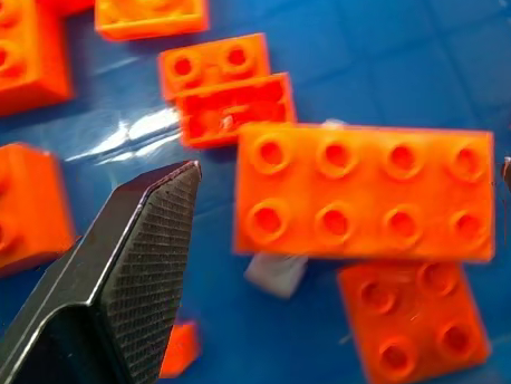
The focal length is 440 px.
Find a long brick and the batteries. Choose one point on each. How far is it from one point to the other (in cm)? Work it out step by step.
Long brick: pixel (363, 192), depth ~ 10.3 cm
Batteries: pixel (276, 269), depth ~ 11.3 cm
Offset in the image plane ~ 2.9 cm
Depth offset = 11.3 - 10.3 = 1.0 cm
Straight-line distance = sqrt(offset in the image plane**2 + depth offset**2) = sqrt(2.9**2 + 1.0**2) = 3.1 cm
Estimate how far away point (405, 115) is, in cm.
13.4
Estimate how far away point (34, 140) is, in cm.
13.5
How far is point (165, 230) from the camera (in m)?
0.081
